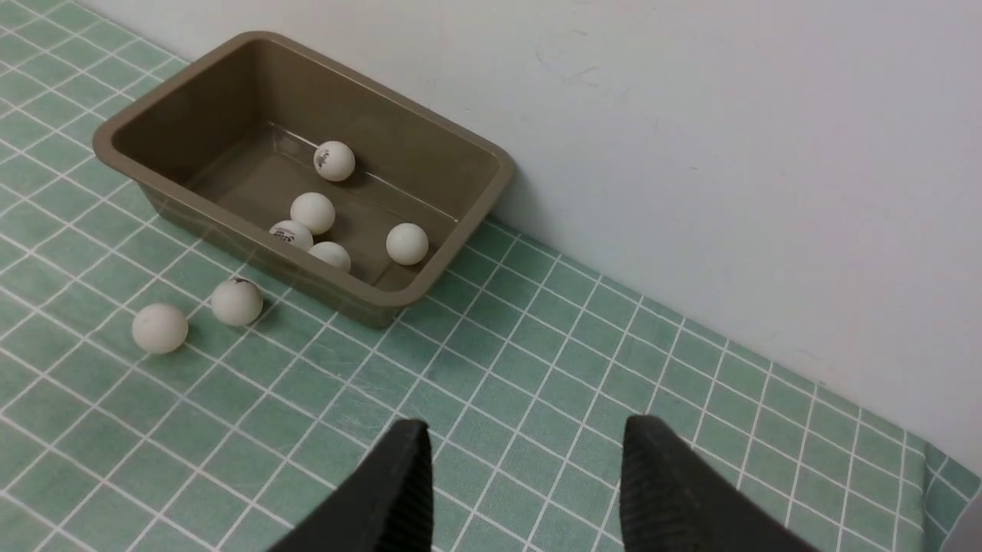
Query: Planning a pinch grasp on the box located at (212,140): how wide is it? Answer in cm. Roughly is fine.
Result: 21 cm
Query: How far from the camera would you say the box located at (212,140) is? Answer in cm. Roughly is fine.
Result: 68 cm
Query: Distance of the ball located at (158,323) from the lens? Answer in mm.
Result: 533 mm
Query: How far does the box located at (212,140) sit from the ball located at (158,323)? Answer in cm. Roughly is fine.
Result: 23 cm
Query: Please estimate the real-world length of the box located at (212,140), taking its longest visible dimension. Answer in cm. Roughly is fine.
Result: 30 cm
